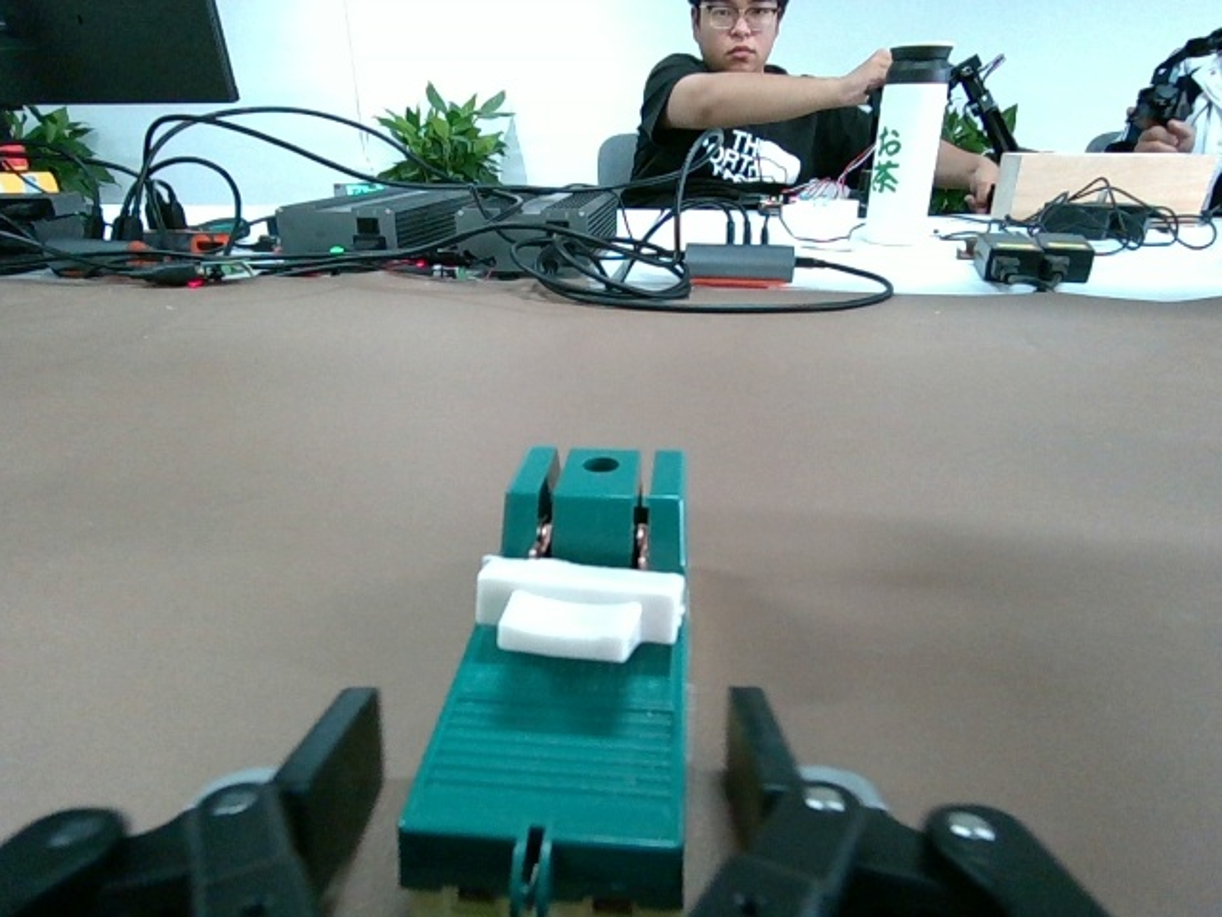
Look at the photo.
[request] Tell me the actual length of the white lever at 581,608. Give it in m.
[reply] Roughly 0.040m.
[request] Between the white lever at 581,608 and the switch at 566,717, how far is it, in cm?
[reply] Roughly 2.0cm.
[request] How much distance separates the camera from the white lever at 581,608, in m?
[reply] Roughly 0.139m.
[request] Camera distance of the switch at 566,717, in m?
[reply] Roughly 0.131m.
